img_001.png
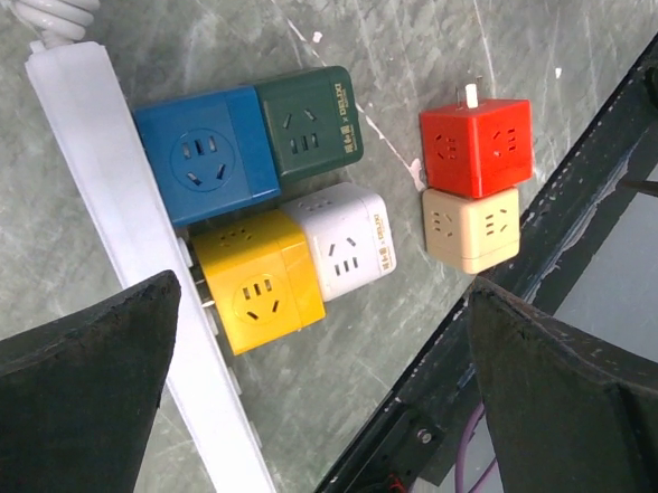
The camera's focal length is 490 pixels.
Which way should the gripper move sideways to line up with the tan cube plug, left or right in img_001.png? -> right
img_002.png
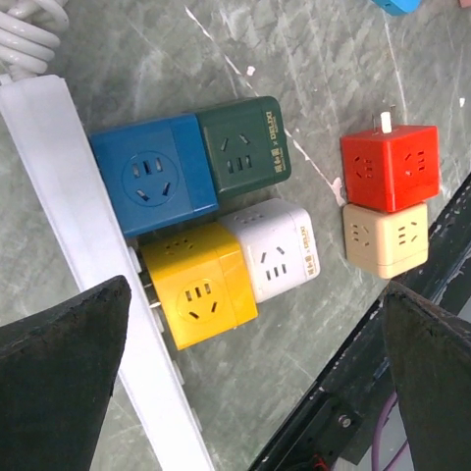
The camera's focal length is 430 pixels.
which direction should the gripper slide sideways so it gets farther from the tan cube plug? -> left
